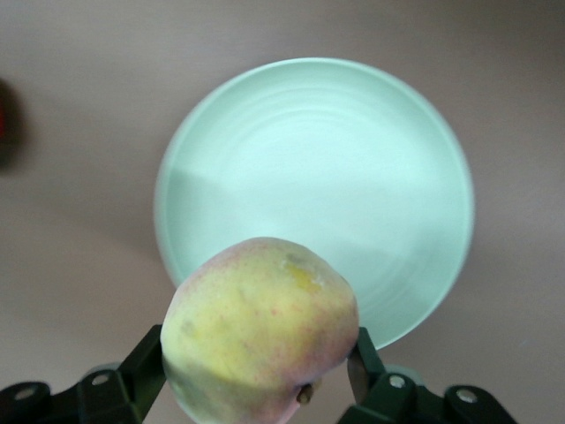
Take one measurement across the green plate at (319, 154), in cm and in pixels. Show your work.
Actual span ≈ 23.3 cm
Opposite edges: (170, 144), (470, 237)
Span in pixels = √((470 - 170)² + (237 - 144)²) = 314 px
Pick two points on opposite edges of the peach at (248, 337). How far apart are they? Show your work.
Actual span ≈ 7.6 cm
Opposite edges: (181, 405), (325, 261)
Span in pixels = √((325 - 181)² + (405 - 261)²) = 204 px
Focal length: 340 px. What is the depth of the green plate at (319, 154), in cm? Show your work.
Distance = focal length · actual span / span in pixels = 340 · 23.3 / 314 = 25.2 cm
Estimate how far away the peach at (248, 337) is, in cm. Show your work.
Distance = focal length · actual span / span in pixels = 340 · 7.6 / 204 = 12.7 cm
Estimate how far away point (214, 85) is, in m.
0.258
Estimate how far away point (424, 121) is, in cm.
23.7
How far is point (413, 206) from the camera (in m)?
0.258
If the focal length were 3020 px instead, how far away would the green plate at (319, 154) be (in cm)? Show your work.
Distance = focal length · actual span / span in pixels = 3020 · 23.3 / 314 = 224.1 cm
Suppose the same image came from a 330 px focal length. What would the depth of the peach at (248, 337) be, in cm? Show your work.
Distance = focal length · actual span / span in pixels = 330 · 7.6 / 204 = 12.3 cm
